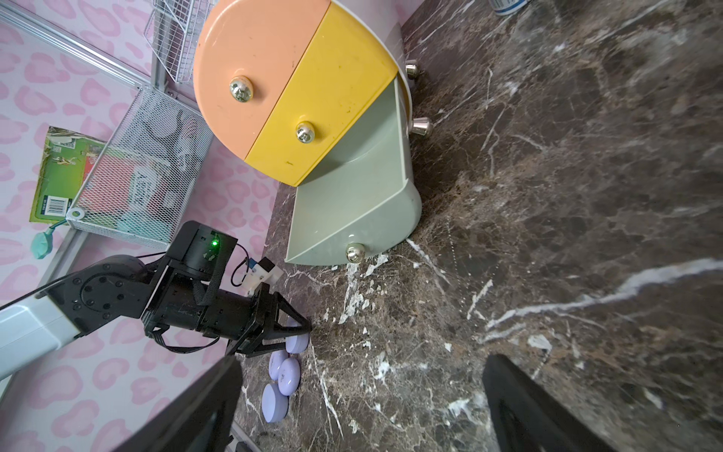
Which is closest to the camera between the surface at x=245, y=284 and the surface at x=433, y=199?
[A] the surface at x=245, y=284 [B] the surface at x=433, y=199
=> B
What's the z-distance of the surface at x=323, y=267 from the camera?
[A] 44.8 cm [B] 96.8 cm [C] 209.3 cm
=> A
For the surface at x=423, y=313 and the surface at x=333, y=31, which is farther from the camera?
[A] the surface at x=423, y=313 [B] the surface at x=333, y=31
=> A
